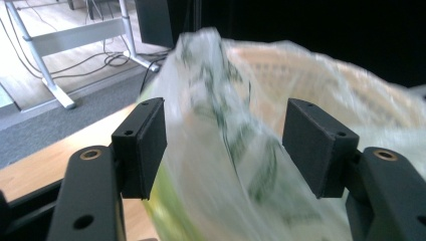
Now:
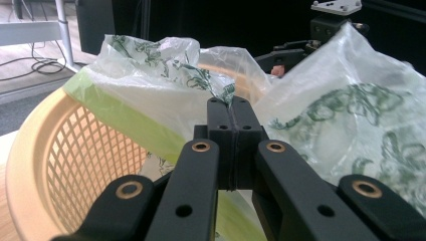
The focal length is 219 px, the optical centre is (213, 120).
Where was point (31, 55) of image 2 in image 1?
[103, 51]
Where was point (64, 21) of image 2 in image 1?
[126, 16]
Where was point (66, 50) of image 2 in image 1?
[130, 43]
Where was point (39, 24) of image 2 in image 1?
[108, 22]
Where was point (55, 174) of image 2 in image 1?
hidden
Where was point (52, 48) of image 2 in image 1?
[118, 43]
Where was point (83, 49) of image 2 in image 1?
[143, 41]
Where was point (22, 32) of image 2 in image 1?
[96, 31]
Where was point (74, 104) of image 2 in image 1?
hidden
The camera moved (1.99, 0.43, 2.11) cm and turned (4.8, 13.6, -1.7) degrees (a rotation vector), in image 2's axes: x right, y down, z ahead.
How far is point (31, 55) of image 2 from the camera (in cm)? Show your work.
Match in image 1: (103, 51)
Lens distortion: small
Corrected for the turn = (103, 51) rotated by (-4.8, -13.6, 1.7) degrees = (34, 57)
Disparity in x = 34 - 31 = 3 px, too small to triangulate
Depth: about 197.4 cm
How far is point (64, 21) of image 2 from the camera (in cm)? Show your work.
Match in image 1: (126, 16)
Lens distortion: small
Corrected for the turn = (126, 16) rotated by (-4.8, -13.6, 1.7) degrees = (67, 22)
Disparity in x = 67 - 64 = 3 px, too small to triangulate
Depth: about 180.0 cm
